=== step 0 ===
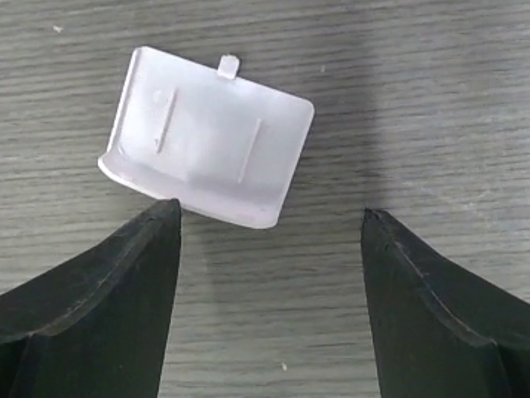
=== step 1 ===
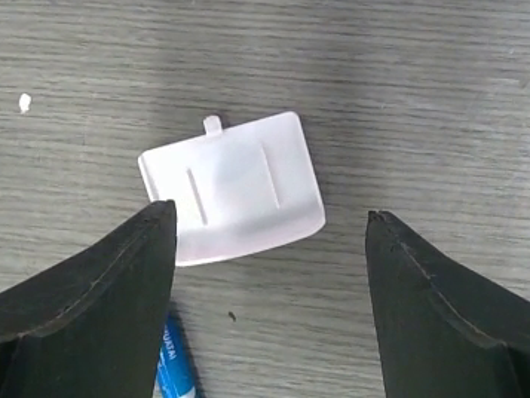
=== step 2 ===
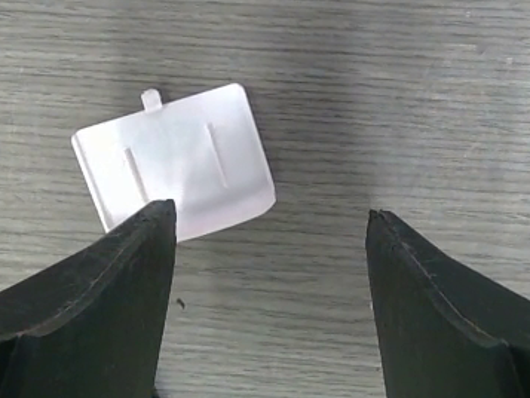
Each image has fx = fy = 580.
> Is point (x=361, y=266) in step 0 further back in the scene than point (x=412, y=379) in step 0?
Yes.
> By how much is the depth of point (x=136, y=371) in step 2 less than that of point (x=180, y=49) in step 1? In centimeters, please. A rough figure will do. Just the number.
5
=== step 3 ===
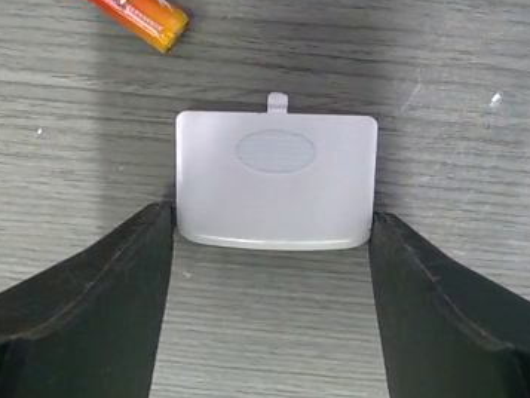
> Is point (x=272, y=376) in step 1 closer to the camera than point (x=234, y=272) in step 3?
No.
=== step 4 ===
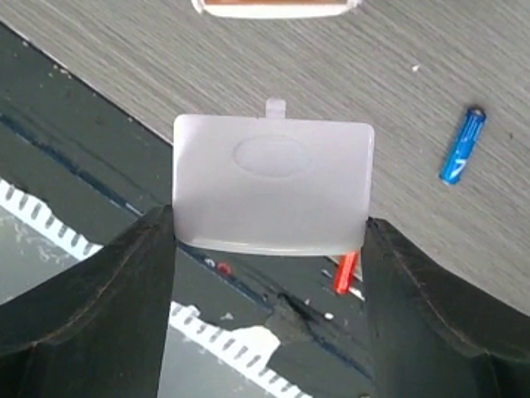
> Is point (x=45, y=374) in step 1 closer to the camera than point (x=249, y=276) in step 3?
Yes.
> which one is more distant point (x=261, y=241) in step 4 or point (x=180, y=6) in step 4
point (x=180, y=6) in step 4
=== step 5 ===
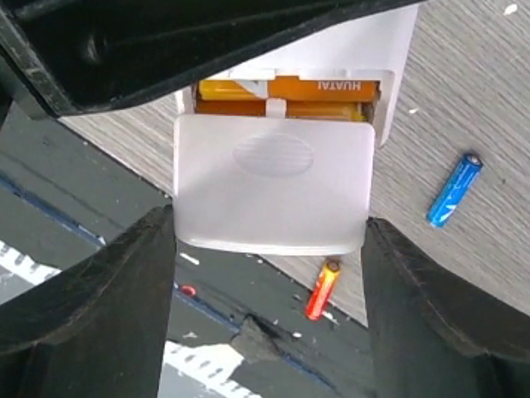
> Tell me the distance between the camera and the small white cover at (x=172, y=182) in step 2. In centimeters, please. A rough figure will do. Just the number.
16
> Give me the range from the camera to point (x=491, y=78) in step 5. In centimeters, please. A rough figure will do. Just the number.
26
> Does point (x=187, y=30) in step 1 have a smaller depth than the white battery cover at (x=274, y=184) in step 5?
No.
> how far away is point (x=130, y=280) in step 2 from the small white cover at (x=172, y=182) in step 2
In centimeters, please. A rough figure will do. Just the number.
6
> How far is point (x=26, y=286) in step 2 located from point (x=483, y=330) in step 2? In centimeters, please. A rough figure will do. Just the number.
7
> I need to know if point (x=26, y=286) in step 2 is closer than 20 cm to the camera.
Yes.
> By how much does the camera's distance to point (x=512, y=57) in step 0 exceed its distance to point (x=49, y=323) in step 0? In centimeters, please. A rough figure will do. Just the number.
6
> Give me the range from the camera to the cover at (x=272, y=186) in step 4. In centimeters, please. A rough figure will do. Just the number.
14
